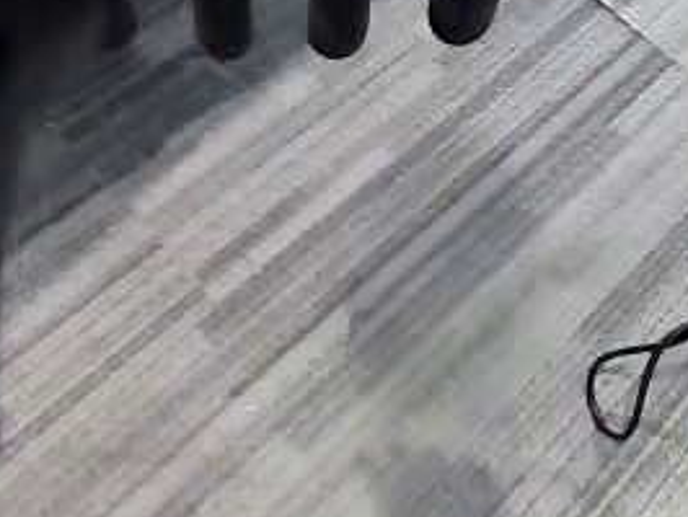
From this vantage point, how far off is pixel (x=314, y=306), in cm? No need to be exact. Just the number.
60
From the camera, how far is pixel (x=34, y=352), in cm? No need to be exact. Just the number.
56
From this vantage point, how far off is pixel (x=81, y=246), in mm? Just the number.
597
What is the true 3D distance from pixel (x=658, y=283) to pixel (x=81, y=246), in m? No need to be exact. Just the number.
0.44
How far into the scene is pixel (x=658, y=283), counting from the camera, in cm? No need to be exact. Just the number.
63
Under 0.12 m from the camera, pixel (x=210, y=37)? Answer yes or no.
no
